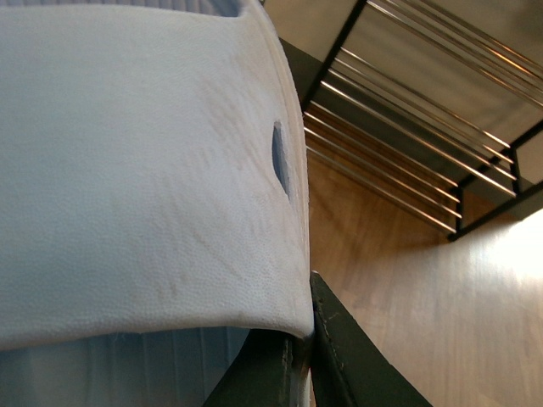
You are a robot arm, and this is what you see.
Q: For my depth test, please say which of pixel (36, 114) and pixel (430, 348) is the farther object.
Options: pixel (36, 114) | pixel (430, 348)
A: pixel (430, 348)
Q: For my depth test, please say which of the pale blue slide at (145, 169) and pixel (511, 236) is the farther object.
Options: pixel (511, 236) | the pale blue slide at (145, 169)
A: pixel (511, 236)
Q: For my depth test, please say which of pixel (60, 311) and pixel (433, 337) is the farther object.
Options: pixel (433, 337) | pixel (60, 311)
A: pixel (433, 337)
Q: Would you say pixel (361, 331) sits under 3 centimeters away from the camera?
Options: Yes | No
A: No
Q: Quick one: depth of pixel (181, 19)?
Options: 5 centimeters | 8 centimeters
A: 8 centimeters
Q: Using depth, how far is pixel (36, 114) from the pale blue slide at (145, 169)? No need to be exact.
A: 2 centimeters.
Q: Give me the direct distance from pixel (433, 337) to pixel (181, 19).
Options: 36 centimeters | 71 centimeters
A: 71 centimeters
